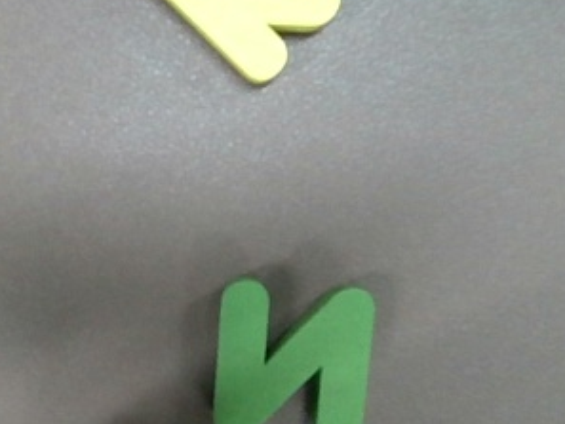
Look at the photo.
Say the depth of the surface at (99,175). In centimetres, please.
That's 14.4 centimetres.
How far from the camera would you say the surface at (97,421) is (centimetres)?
Roughly 14.6 centimetres.
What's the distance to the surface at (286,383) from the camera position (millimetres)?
144 millimetres from the camera.
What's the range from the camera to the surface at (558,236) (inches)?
Depth: 6.1 inches.
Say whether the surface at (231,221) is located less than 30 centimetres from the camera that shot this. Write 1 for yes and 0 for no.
1
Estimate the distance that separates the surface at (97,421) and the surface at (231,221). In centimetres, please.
That's roughly 5.0 centimetres.
